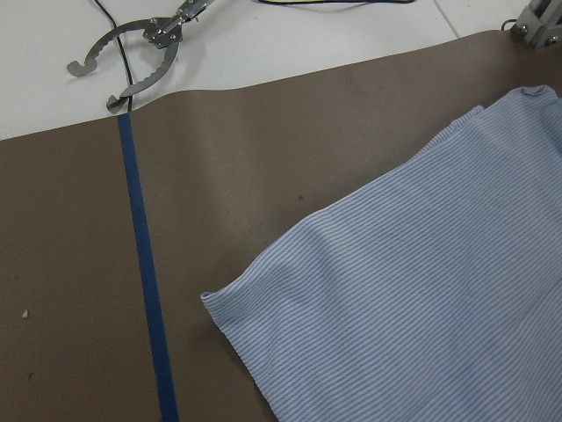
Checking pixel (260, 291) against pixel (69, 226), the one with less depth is pixel (260, 291).
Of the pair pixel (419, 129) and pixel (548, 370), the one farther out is pixel (419, 129).
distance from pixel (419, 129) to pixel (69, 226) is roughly 284 millimeters
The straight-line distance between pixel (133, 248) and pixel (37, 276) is 67 millimeters.
